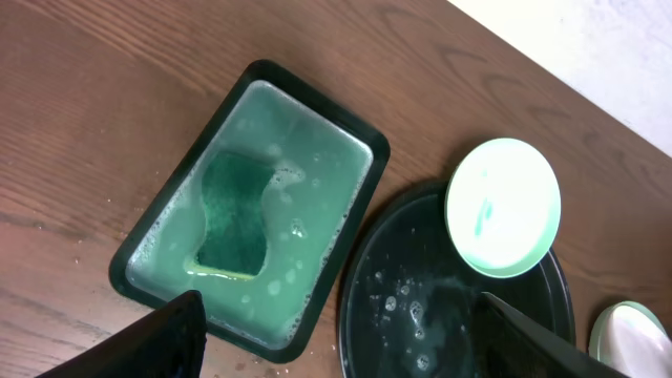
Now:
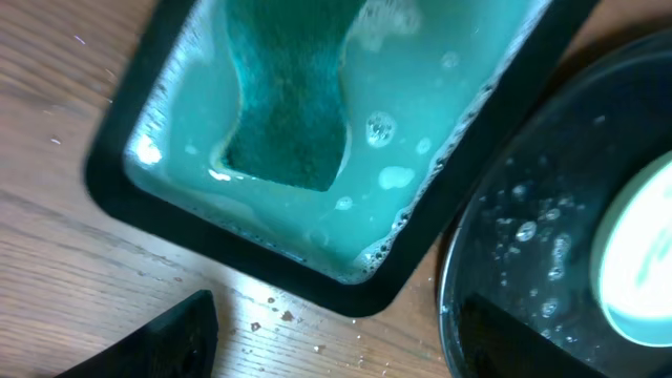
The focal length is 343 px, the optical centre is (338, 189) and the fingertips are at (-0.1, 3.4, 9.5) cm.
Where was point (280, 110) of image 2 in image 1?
[229, 229]
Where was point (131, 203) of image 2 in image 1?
[131, 290]
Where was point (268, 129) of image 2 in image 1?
[222, 240]
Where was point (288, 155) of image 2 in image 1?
[234, 254]
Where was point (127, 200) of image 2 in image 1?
[128, 289]
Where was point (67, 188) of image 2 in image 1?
[76, 293]
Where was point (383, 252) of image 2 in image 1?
[297, 323]
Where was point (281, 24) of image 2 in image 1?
[231, 186]
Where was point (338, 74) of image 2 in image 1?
[260, 212]
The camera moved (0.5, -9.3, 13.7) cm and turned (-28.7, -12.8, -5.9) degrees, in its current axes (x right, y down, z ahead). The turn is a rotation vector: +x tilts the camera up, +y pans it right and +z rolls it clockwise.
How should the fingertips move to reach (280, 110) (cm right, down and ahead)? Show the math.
Same point in image 1: (229, 229)
Lens distortion: small
Corrected for the turn = (229, 229) rotated by (28.7, 12.8, 5.9) degrees = (311, 44)
Shift in y = 44 − 110 = -66 px
Pixels from centre = 44 − 189 = -145 px
Depth = (focal length × move down − pixels from centre × move ahead) / shift = (343 × (-9.3) − (-145) × 13.7) / (-66) = (-3189.9 − (-1986.5)) / (-66) = -1203.4 / (-66) = 18.2 cm
Right of the camera = (x − centre x) × depth / focal length = (280 − 338) × 18.2 / 343 = -3.1 cm
Down from the camera = (y − centre y) × depth / focal length = (110 − 189) × 18.2 / 343 = -4.2 cm
From the fingertips = (right, down, depth) − fingertips = (-3.1, -4.2, 18.2) − (-0.1, 3.4, 9.5) = (-3.0, -7.6, 8.7) cm
Between the fingers? no
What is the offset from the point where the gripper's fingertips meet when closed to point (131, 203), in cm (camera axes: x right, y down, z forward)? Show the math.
Same point in image 1: (131, 290)
Lens distortion: small
Corrected for the turn = (131, 290) rotated by (28.7, 12.8, 5.9) degrees = (226, 97)
Shift in y = 97 − 203 = -106 px
Pixels from centre = 97 − 189 = -92 px
Depth = (focal length × move down − pixels from centre × move ahead) / shift = (343 × (-9.3) − (-92) × 13.7) / (-106) = (-3189.9 − (-1260.4)) / (-106) = -1929.5 / (-106) = 18.2 cm
Right of the camera = (x − centre x) × depth / focal length = (131 − 338) × 18.2 / 343 = -11.0 cm
Down from the camera = (y − centre y) × depth / focal length = (203 − 189) × 18.2 / 343 = 0.7 cm
From the fingertips = (right, down, depth) − fingertips = (-11.0, 0.7, 18.2) − (-0.1, 3.4, 9.5) = (-10.9, -2.7, 8.7) cm
Between the fingers? no
